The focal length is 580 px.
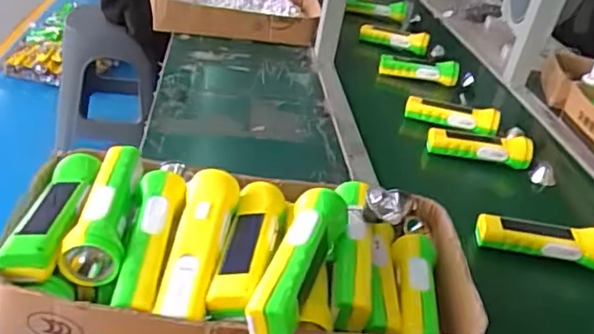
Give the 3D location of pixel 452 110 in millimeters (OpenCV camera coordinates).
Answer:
(271, -97, 1009)

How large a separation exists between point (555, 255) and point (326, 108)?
437mm

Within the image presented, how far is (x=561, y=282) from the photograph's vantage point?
0.758 m

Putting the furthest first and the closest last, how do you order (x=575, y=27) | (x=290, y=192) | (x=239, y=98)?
(x=575, y=27) → (x=239, y=98) → (x=290, y=192)

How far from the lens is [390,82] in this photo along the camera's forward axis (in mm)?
1245

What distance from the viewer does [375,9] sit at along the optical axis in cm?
153.6

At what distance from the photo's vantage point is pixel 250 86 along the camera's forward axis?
1049 millimetres

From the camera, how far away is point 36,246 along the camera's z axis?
18.88 inches

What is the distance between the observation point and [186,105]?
37.08 inches

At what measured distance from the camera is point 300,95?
104.3 centimetres

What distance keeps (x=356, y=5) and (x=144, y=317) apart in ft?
4.179

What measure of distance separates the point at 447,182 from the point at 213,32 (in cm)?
59.5

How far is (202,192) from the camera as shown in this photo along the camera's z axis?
0.557 meters

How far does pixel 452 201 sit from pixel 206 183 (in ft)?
1.785

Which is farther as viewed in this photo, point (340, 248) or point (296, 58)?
point (296, 58)

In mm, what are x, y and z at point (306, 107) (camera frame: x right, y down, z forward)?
(16, -104, 1007)

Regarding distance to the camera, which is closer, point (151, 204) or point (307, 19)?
point (151, 204)

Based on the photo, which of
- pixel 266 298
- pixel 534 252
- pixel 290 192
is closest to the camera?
pixel 266 298

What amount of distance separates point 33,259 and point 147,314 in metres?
0.104

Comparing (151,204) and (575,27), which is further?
(575,27)

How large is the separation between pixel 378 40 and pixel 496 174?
0.549 metres

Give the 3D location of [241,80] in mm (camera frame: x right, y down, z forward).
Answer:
(-102, -160, 1079)

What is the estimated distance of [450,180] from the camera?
96.7 cm
